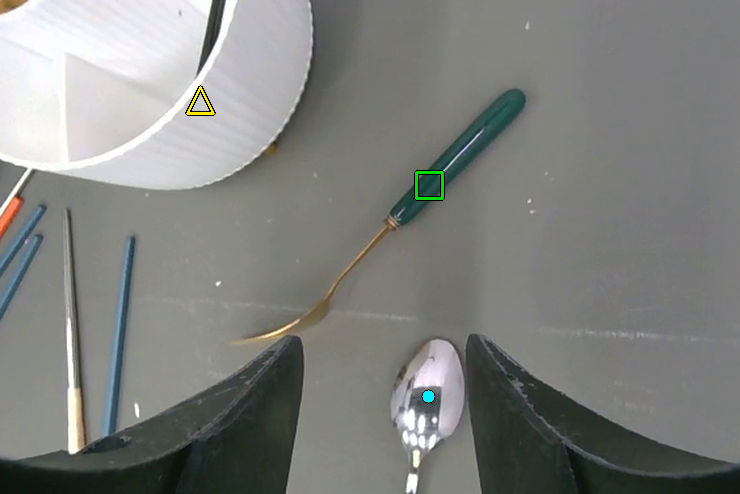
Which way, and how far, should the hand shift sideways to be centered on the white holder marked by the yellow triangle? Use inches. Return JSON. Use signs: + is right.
{"right_in": -2.6}
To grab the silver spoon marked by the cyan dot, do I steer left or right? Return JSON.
{"estimate": "right"}
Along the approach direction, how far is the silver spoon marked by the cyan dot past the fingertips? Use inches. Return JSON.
{"estimate_in": 1.5}
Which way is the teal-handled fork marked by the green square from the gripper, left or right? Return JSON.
{"estimate": "right"}
